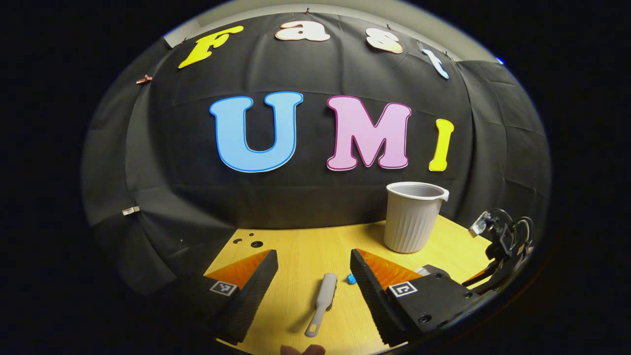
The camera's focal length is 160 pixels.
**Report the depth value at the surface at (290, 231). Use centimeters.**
62.8 cm.

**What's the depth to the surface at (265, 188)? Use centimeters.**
53.5 cm.

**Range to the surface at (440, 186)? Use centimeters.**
61.8 cm.

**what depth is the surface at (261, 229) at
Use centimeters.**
60.9 cm.

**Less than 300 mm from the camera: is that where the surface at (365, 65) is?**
No.

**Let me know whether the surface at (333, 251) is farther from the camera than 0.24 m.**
Yes.

